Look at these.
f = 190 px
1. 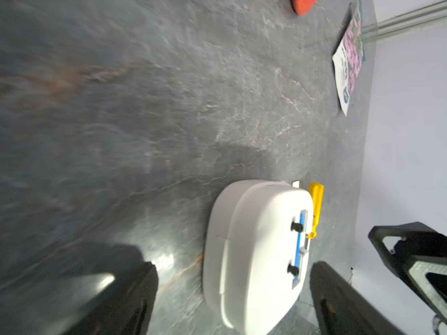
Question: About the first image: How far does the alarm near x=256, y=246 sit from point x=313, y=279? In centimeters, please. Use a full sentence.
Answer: A straight line from point x=313, y=279 to the alarm near x=256, y=246 would be 3.0 centimeters long.

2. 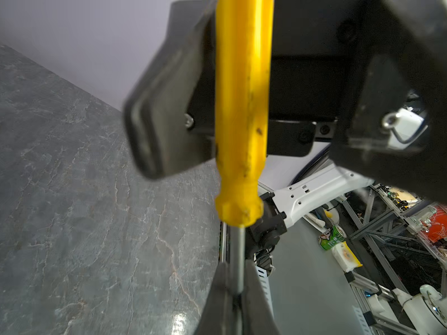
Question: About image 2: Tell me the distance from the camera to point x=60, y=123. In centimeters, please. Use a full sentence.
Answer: From where the picture was taken, point x=60, y=123 is about 40.5 centimeters away.

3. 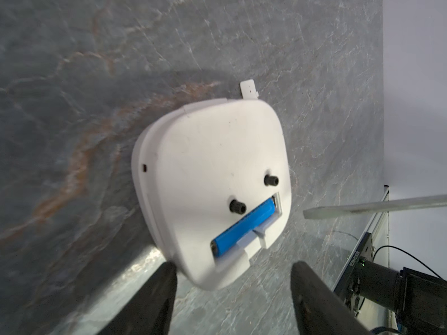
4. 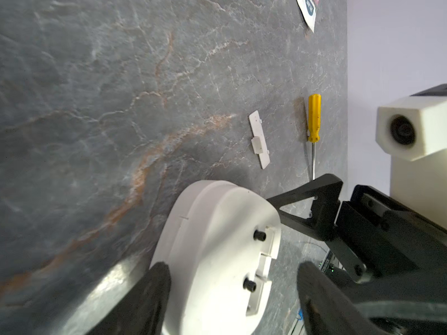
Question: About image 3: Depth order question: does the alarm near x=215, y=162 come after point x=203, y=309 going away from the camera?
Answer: No.

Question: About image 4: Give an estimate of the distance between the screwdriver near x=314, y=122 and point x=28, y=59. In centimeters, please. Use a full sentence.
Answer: As the crow flies, the screwdriver near x=314, y=122 to point x=28, y=59 is 29.8 centimeters.

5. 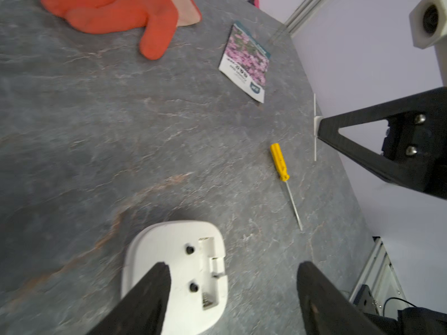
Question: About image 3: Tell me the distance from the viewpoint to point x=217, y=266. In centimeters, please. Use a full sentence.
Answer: From the lens, point x=217, y=266 is about 9.9 centimeters away.

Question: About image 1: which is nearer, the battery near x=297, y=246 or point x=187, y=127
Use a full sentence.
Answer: Depth-wise, of the battery near x=297, y=246 and point x=187, y=127, the nearer is point x=187, y=127.

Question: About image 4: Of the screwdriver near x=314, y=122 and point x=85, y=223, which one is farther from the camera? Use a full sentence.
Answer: Between point x=85, y=223 and the screwdriver near x=314, y=122, the more distant from the lens is the screwdriver near x=314, y=122.

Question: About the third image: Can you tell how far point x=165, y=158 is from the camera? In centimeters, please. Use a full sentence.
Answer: Point x=165, y=158 is at a depth of 8.0 centimeters.

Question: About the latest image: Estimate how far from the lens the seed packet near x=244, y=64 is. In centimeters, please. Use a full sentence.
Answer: The z-distance from the camera to the seed packet near x=244, y=64 is 38.4 centimeters.

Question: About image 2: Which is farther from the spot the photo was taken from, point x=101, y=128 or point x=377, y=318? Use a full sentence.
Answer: Comparing how far point x=101, y=128 and point x=377, y=318 are from the camera, the farther is point x=377, y=318.

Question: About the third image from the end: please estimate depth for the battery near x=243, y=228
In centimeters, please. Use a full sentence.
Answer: From where the picture was taken, the battery near x=243, y=228 is about 11.0 centimeters away.

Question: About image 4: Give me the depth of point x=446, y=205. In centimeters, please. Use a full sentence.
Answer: Point x=446, y=205 is at a depth of 10.1 centimeters.

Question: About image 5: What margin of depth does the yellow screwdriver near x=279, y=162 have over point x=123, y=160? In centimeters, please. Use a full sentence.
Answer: The depth offset of the yellow screwdriver near x=279, y=162 relative to point x=123, y=160 is 13.9 centimeters.

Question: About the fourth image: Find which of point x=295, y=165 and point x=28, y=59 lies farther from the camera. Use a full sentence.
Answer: Out of point x=295, y=165 and point x=28, y=59, the one further from the camera is point x=295, y=165.

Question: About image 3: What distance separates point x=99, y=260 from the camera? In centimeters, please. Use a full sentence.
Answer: The distance between the lens and point x=99, y=260 is 9.8 centimeters.

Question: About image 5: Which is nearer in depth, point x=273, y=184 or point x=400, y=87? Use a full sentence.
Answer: The nearer to the camera, of point x=273, y=184 and point x=400, y=87, is point x=273, y=184.

